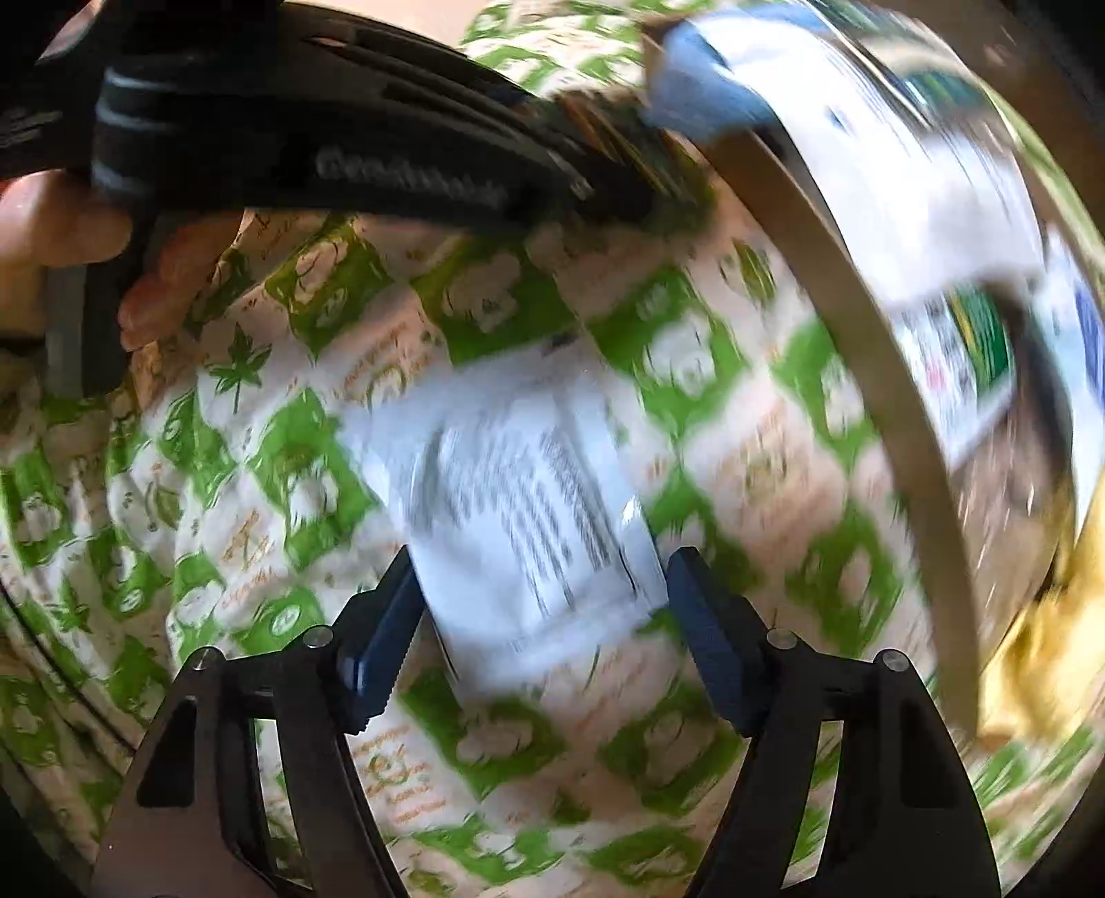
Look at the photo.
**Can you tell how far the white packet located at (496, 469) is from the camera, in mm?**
99

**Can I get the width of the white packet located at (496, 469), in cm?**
5.4

